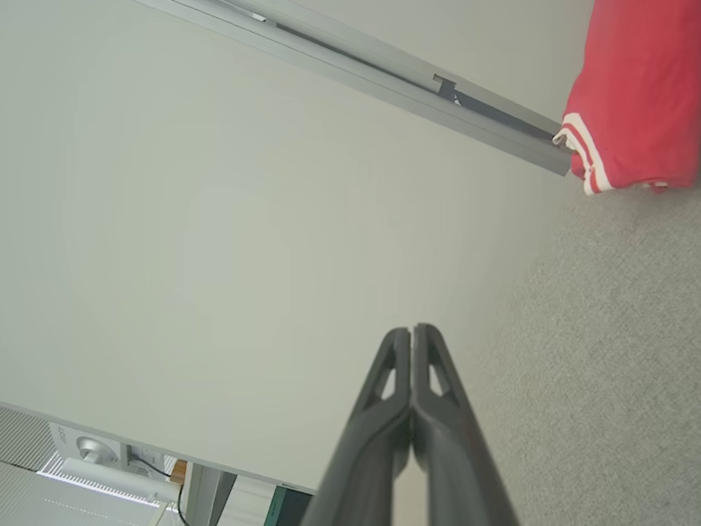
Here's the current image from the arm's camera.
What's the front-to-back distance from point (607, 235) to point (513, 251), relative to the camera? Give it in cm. 46.8 centimeters
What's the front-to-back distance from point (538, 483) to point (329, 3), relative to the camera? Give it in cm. 34.4 centimeters
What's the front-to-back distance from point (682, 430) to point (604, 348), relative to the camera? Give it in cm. 7.0 centimeters
